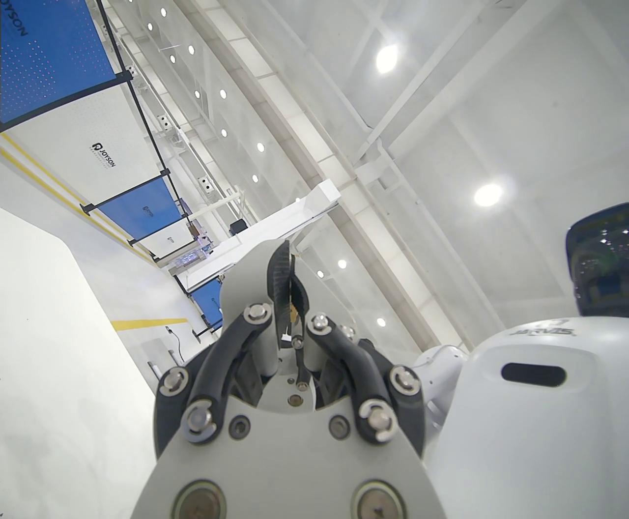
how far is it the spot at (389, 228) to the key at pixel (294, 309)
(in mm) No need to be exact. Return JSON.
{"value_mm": 5728}
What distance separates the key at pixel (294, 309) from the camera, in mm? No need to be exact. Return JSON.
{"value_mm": 137}
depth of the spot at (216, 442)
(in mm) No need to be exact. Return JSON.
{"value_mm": 67}
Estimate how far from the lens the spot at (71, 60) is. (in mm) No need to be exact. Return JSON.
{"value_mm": 1437}
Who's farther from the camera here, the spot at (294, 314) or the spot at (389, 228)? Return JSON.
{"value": "spot at (389, 228)"}
